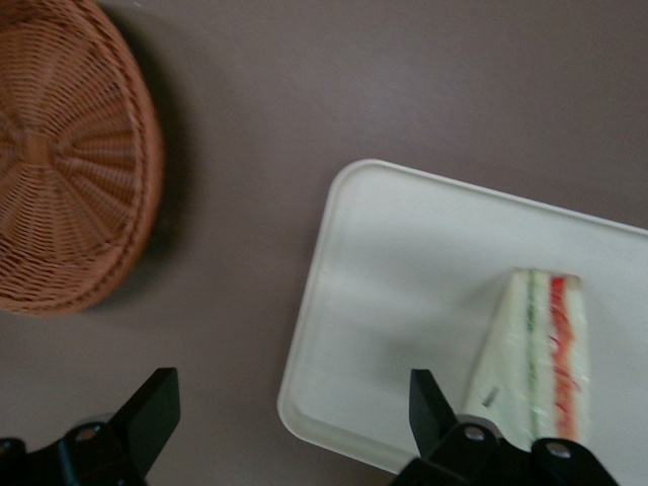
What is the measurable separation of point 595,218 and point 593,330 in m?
0.09

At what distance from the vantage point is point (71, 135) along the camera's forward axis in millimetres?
351

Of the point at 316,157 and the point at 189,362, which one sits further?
the point at 189,362

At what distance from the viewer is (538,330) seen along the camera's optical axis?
0.28 metres

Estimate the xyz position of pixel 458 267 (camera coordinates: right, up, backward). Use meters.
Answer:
(0.107, -0.016, -0.318)

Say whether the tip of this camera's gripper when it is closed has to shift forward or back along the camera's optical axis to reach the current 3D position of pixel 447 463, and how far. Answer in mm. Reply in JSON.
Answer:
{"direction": "back", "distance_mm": 73}

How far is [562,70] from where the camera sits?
27.6 centimetres

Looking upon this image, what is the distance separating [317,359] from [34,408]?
1.141ft

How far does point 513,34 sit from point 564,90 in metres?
0.05

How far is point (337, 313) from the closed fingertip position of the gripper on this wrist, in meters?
0.18

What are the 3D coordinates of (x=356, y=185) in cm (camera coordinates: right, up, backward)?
(2.5, 5.1, -32.0)

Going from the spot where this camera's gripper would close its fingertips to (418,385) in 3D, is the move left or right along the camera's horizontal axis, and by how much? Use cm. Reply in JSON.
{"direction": "right", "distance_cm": 4.3}

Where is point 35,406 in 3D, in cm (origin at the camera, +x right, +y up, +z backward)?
(-33.3, -18.1, -44.7)

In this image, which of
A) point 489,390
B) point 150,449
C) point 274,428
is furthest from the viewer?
point 274,428

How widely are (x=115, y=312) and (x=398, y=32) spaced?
1.200 ft

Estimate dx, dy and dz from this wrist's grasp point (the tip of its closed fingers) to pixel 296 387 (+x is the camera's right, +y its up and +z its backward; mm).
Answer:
(-17, -79, -206)

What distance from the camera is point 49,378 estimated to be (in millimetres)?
435

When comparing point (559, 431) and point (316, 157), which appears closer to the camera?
point (559, 431)

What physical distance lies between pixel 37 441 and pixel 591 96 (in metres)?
0.65

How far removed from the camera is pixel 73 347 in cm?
41.9

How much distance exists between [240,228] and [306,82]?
0.443 feet

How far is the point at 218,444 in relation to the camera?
0.41m

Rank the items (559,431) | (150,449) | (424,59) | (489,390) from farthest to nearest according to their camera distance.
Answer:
1. (489,390)
2. (424,59)
3. (559,431)
4. (150,449)

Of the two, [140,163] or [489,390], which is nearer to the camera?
[140,163]

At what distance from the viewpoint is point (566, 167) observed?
0.944 feet

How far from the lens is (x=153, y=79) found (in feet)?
1.11

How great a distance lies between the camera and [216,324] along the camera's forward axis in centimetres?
37.6
